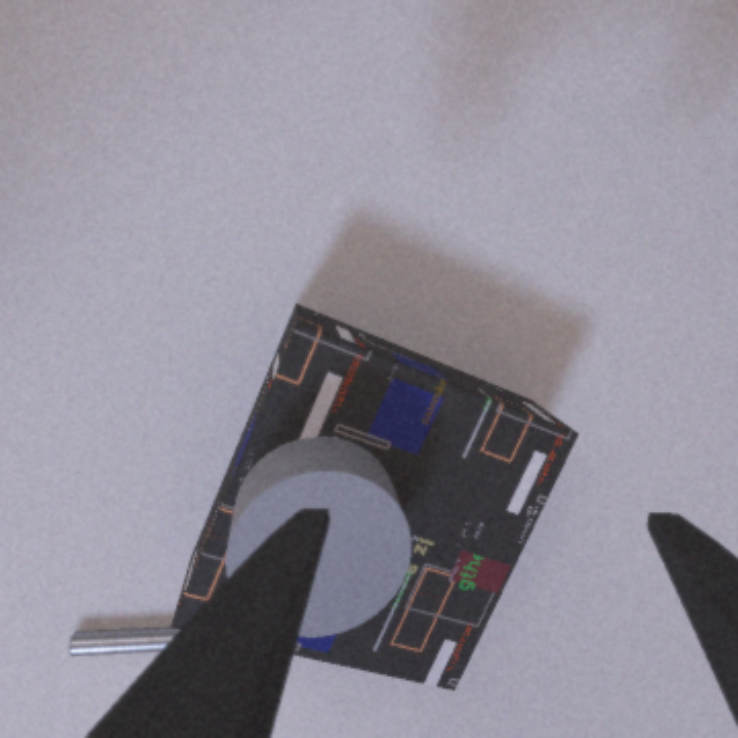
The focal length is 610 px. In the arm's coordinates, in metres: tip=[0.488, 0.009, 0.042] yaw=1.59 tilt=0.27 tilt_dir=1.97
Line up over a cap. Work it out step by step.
Cap: at (355, 531)
Spot straight below the gripper: (415, 410)
Offset right in the image ~ -0.025 m
Offset up in the image ~ -0.028 m
Image right, in the arm's axes = (cos(yaw), sin(yaw)) = (cos(1.59), sin(1.59)) = (-0.019, 1.000)
Image up, in the arm's axes = (-sin(yaw), cos(yaw)) = (-1.000, -0.019)
Move = offset right * image right + offset up * image up = -0.025 * (-0.019, 1.000) + (-0.028) * (-1.000, -0.019) = (0.028, -0.024) m
Target = tip + move = (0.488, 0.009) + (0.028, -0.024) = (0.516, -0.015) m
Length of the move = sqrt(0.028**2 + (-0.024)**2) = 0.037 m
Already lined up (within 0.02 m)? 0.037 >= 0.02, so no
